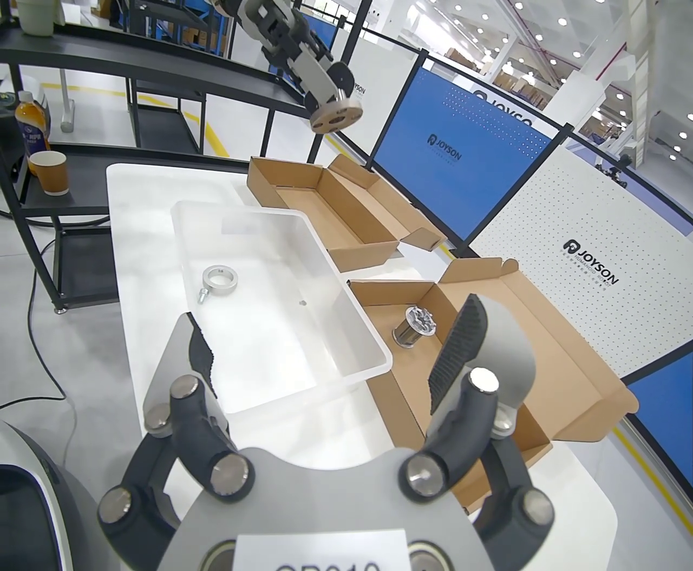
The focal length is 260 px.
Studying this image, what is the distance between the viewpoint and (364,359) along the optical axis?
33.4cm

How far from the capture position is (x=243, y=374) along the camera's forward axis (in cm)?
31.5

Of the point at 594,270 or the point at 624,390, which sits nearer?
the point at 624,390

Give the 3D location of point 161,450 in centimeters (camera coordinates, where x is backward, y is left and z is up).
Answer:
(-7.4, 5.2, -4.9)

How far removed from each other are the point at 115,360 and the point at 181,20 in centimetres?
157.3

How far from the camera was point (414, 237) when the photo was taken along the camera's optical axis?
610mm

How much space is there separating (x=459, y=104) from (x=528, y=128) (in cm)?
58.3

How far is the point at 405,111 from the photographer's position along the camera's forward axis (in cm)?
237.4

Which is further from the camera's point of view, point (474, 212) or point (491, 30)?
point (491, 30)

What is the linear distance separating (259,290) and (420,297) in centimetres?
31.4

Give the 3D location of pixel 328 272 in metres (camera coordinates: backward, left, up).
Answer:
(-0.399, 0.018, 0.013)

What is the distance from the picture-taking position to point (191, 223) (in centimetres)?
37.6

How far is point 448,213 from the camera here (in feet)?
7.30

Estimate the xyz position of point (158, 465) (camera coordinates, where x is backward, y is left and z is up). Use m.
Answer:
(-0.071, 0.051, -0.051)

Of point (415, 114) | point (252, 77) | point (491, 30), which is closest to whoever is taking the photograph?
point (252, 77)

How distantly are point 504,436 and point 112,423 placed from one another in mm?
1006

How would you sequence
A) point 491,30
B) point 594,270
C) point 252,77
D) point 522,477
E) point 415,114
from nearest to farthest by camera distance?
point 522,477 → point 252,77 → point 594,270 → point 415,114 → point 491,30

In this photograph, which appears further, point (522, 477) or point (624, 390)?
point (624, 390)

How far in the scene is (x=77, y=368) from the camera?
75.9 centimetres

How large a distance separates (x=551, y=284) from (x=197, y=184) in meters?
2.11

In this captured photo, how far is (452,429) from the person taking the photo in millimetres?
66

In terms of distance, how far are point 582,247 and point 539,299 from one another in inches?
60.34

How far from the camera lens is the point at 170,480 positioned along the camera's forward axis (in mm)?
218
